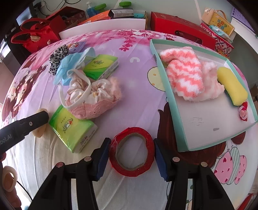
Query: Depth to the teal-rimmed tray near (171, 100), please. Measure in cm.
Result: 12.5 cm.
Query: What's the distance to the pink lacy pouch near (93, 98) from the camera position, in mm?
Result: I'd estimate 111 mm.
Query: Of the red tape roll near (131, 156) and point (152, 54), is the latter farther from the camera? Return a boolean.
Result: true
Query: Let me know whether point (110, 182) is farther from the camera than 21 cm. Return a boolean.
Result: false
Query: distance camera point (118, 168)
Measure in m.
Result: Approximately 0.100 m.
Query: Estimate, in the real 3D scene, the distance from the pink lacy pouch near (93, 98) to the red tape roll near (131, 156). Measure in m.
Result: ~0.084 m
